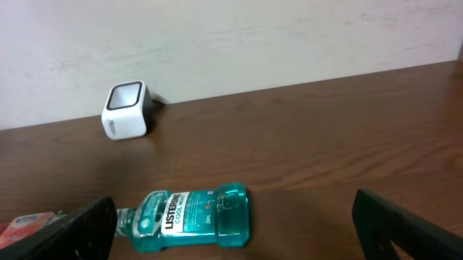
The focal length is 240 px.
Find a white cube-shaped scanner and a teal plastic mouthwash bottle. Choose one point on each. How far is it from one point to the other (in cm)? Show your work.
White cube-shaped scanner: at (127, 111), depth ~ 46.9 cm
Teal plastic mouthwash bottle: at (200, 217), depth ~ 25.1 cm
Difference in the image plane ~ 21.5 cm
Depth difference = 46.9 - 25.1 = 21.8 cm
Total distance = sqrt(difference in the image plane**2 + depth difference**2) = sqrt(21.5**2 + 21.8**2) = 30.6 cm
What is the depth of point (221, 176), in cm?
35.5
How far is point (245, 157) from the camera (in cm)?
38.4
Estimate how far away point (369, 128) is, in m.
0.39
